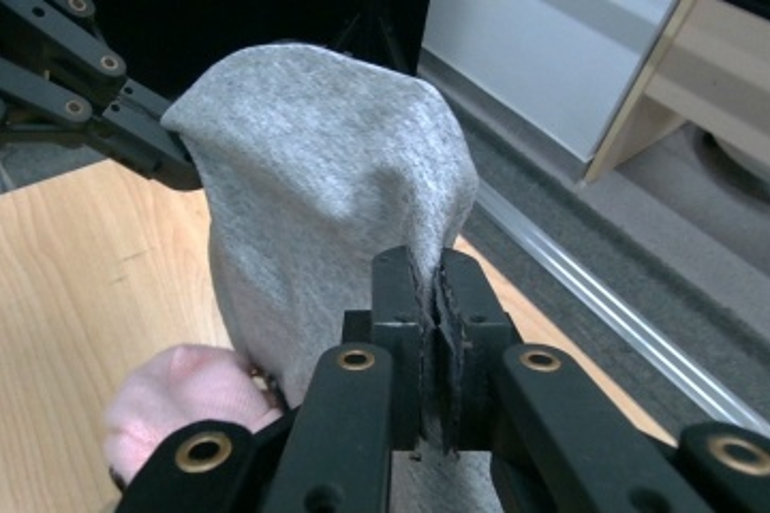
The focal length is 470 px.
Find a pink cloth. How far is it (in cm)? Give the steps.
Location: (191, 385)
Endpoints: (108, 431), (249, 375)
Size in the image = sqrt((249 - 108)^2 + (431 - 375)^2) = 152 px
Physical size ≈ 5.5 cm
Depth = focal length * physical size / size in the image = 470 * 5.5 / 152 = 17.0 cm
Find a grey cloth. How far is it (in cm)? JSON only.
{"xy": [324, 140], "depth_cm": 13.2}
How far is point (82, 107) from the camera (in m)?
0.149
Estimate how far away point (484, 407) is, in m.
0.077
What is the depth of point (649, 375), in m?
1.053
